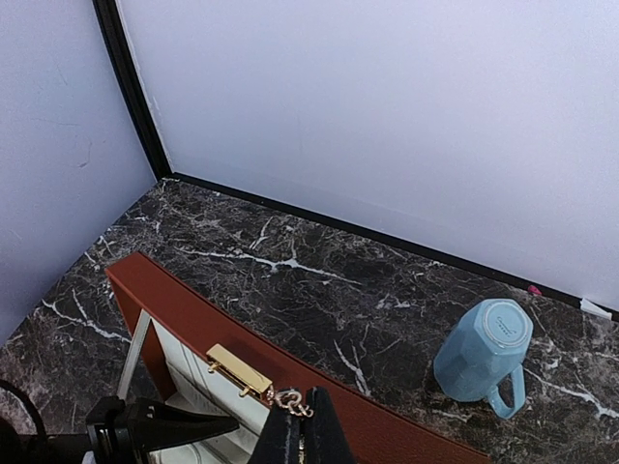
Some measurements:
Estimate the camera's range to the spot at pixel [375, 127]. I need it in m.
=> 0.391 m or so.
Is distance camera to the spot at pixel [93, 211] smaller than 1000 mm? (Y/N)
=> Y.
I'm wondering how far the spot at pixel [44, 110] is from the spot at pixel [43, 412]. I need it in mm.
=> Around 462 mm, point to point.
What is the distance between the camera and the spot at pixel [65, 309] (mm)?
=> Maybe 426 mm.
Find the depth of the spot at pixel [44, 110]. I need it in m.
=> Depth: 0.409 m.
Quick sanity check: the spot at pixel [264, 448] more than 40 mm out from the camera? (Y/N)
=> Y.
